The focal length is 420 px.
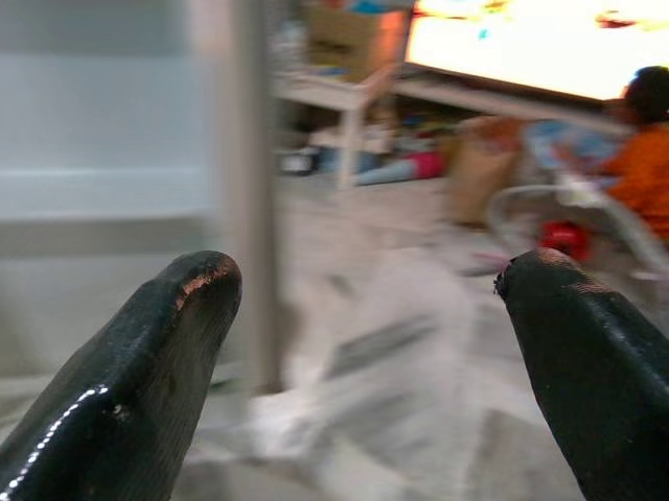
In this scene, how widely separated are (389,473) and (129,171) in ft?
2.381

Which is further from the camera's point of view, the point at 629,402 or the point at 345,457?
the point at 345,457

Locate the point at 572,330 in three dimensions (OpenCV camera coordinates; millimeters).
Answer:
(42, 15, 75)

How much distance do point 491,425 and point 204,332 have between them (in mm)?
978

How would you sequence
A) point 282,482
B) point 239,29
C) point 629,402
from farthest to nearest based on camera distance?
point 282,482, point 239,29, point 629,402

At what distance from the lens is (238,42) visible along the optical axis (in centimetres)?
36.1

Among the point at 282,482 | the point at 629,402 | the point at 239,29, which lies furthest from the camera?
the point at 282,482

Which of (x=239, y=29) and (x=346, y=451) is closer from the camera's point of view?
(x=239, y=29)

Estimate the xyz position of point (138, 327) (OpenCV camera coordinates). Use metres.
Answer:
(-0.030, 0.012, 0.064)

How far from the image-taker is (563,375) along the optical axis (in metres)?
0.077

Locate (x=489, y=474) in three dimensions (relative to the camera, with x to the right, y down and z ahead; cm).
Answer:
(30.8, 45.3, 83.7)

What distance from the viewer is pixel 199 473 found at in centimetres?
81.2

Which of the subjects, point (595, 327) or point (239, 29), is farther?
point (239, 29)

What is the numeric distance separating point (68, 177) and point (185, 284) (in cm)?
44.5

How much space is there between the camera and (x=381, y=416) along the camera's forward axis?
35.86 inches

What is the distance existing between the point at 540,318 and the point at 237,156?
14.87 inches

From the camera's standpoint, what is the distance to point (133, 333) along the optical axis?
6.3 centimetres

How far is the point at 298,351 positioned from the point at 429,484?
402mm

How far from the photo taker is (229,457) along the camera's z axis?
833 mm

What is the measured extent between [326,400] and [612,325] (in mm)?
926

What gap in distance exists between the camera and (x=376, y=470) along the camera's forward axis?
32.77 inches

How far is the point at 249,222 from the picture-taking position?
0.468 m

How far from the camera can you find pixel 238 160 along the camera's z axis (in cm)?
42.4
